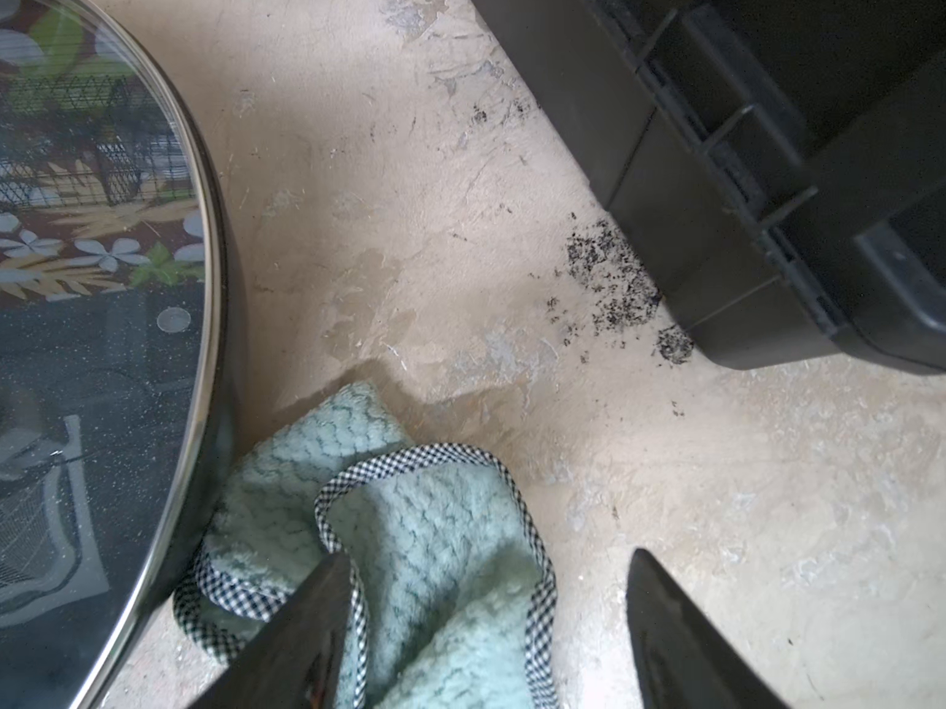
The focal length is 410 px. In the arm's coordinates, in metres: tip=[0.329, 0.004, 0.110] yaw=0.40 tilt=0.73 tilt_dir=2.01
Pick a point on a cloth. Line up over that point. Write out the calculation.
Cloth: pixel (423, 511)
Spot straight below the gripper: (492, 528)
Gap right in the image ~ -0.029 m
Gap up in the image ~ 0.004 m
Image right, in the arm's axes = (cos(yaw), sin(yaw)) = (cos(0.40), sin(0.40)) = (0.921, 0.389)
Image up, in the arm's axes = (-sin(yaw), cos(yaw)) = (-0.389, 0.921)
Move = gap right * image right + gap up * image up = -0.029 * (0.921, 0.389) + 0.004 * (-0.389, 0.921) = (-0.028, -0.008) m
Target = tip + move = (0.329, 0.004) + (-0.028, -0.008) = (0.301, -0.004) m
Distance to move = sqrt((-0.028)**2 + (-0.008)**2) = 0.029 m
Already lined up (within 0.02 m)? 0.029 >= 0.02, so no
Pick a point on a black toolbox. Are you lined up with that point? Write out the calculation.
Black toolbox: pixel (819, 132)
Spot straight below the gripper: (492, 528)
Gap right in the image ~ 0.079 m
Gap up in the image ~ 0.096 m
Image right, in the arm's axes = (cos(yaw), sin(yaw)) = (cos(0.40), sin(0.40)) = (0.921, 0.389)
Image up, in the arm's axes = (-sin(yaw), cos(yaw)) = (-0.389, 0.921)
Move = gap right * image right + gap up * image up = 0.079 * (0.921, 0.389) + 0.096 * (-0.389, 0.921) = (0.035, 0.119) m
Target = tip + move = (0.329, 0.004) + (0.035, 0.119) = (0.364, 0.123) m
Distance to move = sqrt(0.035**2 + 0.119**2) = 0.124 m
Lined up (within 0.02 m)? 0.124 >= 0.02, so no
